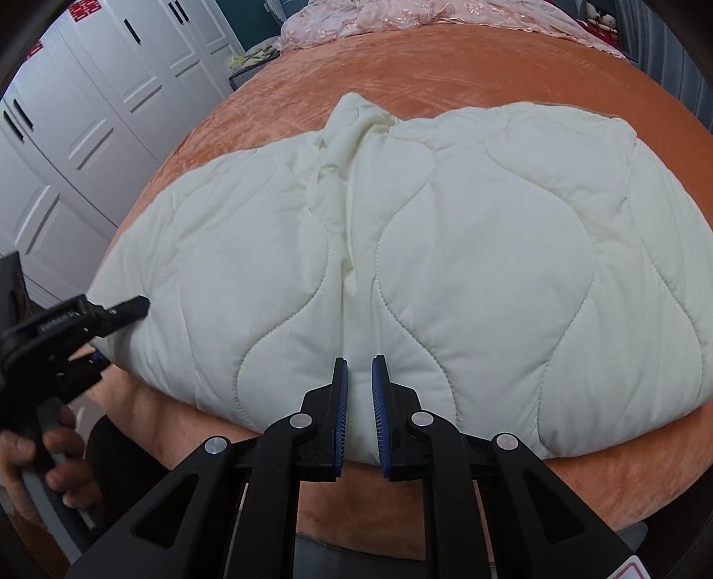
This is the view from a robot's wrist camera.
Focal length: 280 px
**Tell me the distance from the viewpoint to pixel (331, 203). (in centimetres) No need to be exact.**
16 cm

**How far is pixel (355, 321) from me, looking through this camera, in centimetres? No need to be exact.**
14 cm

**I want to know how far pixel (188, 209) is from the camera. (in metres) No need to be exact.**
0.20 m

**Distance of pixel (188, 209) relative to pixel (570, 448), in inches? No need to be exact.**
12 in

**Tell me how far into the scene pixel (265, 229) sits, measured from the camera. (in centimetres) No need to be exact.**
16 cm

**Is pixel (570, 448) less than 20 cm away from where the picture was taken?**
yes

